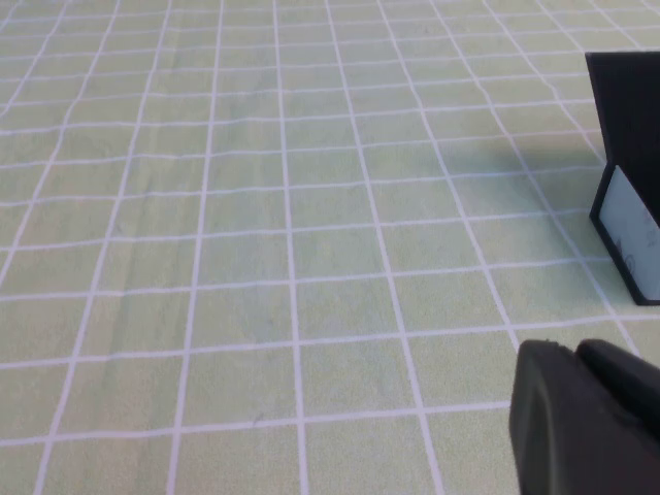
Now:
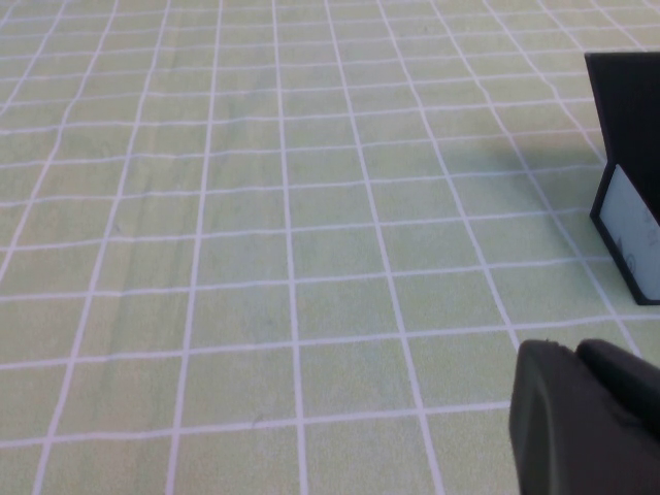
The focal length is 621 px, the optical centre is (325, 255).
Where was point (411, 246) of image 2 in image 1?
[412, 247]
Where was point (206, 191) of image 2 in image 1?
[207, 191]
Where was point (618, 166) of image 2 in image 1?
[617, 167]
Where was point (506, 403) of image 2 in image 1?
[506, 403]
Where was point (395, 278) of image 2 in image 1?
[395, 279]
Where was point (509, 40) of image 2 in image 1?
[510, 41]
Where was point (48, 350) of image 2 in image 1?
[50, 349]
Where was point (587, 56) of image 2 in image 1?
[587, 56]
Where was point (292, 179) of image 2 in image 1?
[293, 180]
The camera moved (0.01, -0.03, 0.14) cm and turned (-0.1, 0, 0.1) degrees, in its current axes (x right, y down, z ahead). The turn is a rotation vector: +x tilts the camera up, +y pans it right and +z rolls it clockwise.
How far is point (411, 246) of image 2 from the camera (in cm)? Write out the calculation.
Same point in image 1: (412, 247)
Lens distortion: small
Corrected for the turn = (412, 247) rotated by (0.1, 0, -0.1) degrees = (412, 246)
Disparity in x = 412 - 411 = 1 px, too small to triangulate
Depth by eye ≈ 33.5 cm
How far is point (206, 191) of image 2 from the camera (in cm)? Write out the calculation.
Same point in image 1: (207, 191)
Lens distortion: small
Corrected for the turn = (207, 191) rotated by (0.1, 0, -0.1) degrees = (207, 190)
Disparity in x = 207 - 206 = 1 px, too small to triangulate
Depth by eye ≈ 37.6 cm
